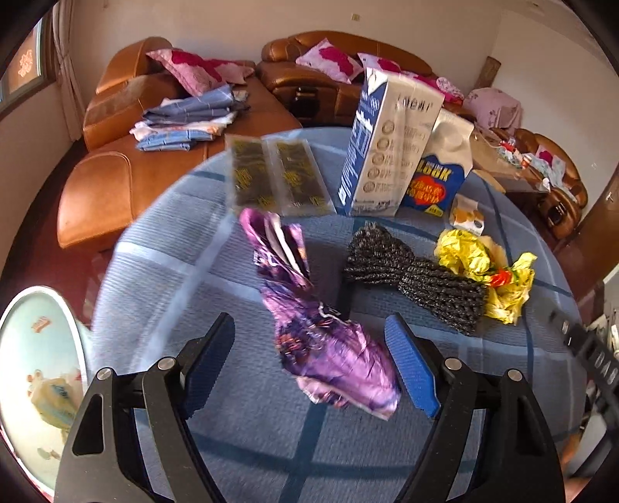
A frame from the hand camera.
**Judging by depth only, is the surface at (219, 254) nearer to the viewer than the surface at (326, 238)?**
Yes.

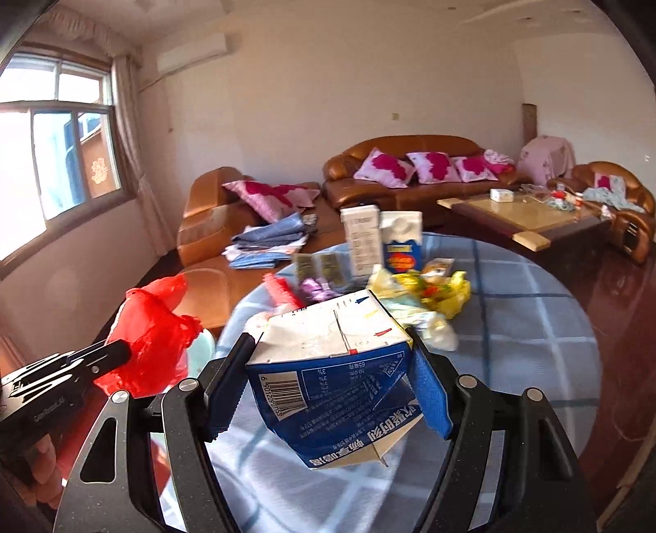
**Judging by depth only, is the surface at (292, 385) nearer to the viewer than the surface at (180, 92)?**
Yes.

